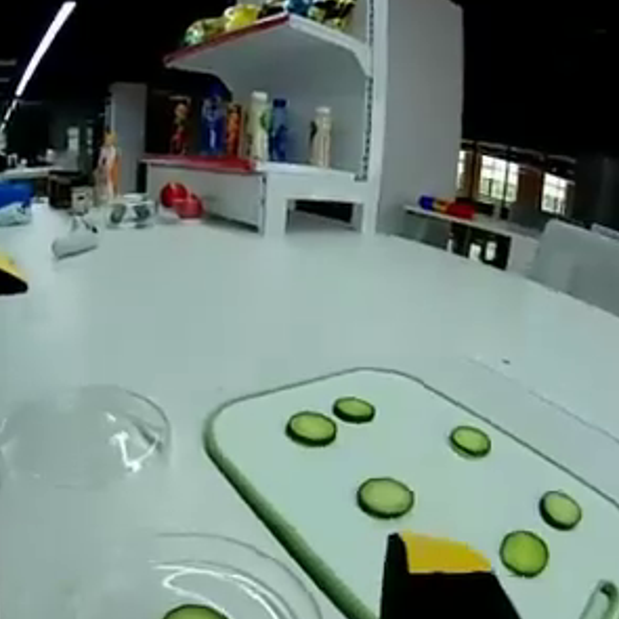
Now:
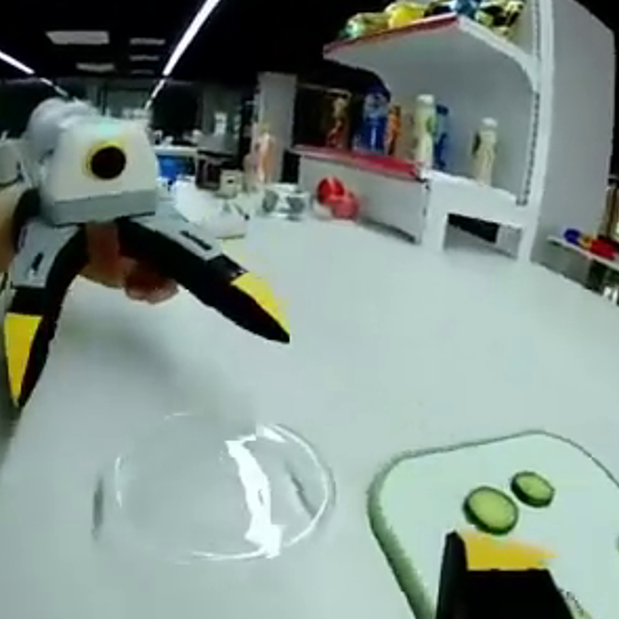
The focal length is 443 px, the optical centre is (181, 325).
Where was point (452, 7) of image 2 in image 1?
[284, 6]
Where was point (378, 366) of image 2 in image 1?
[211, 335]
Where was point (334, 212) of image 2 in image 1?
[181, 215]
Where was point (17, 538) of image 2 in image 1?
out of view
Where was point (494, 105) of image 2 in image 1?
[330, 94]
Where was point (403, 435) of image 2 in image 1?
[233, 383]
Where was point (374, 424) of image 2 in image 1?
[207, 378]
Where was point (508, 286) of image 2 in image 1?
[350, 256]
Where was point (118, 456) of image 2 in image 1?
[0, 429]
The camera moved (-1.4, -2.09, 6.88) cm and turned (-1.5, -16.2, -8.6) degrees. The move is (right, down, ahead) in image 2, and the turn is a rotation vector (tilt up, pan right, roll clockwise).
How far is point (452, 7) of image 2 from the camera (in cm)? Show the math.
In image 1: (284, 6)
Lens distortion: too large to triangulate
Estimated depth ~ 66.3 cm
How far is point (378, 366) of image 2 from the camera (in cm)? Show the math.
In image 1: (211, 335)
Lens distortion: too large to triangulate
Estimated depth ~ 33.6 cm
